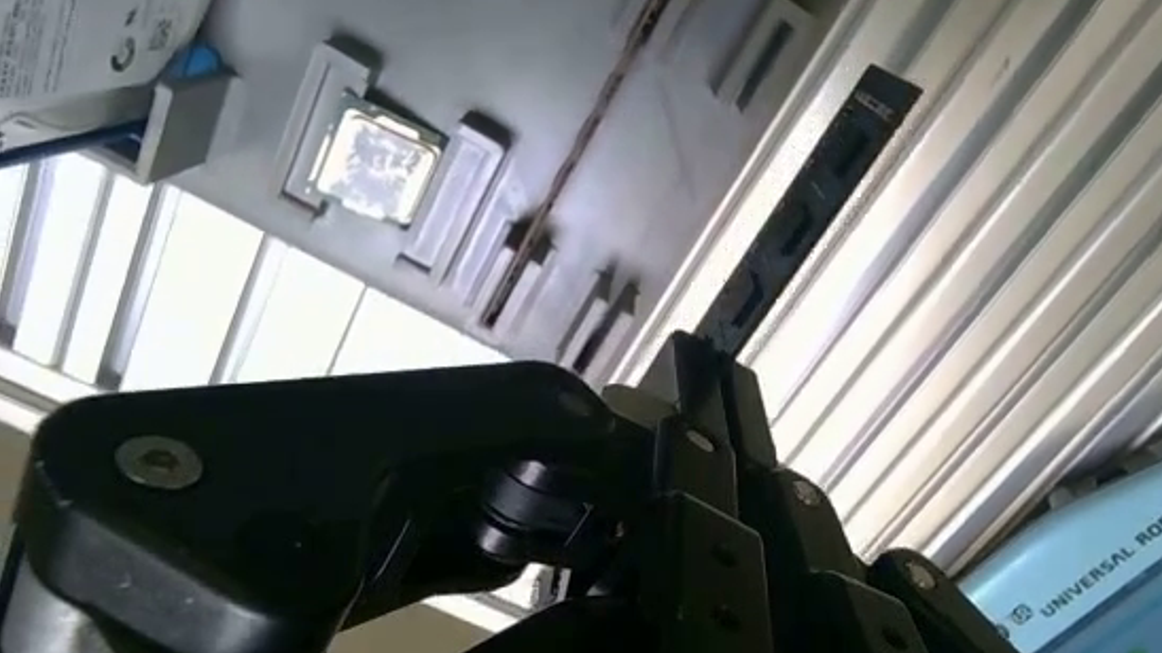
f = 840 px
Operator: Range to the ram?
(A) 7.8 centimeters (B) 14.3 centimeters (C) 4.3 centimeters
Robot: B
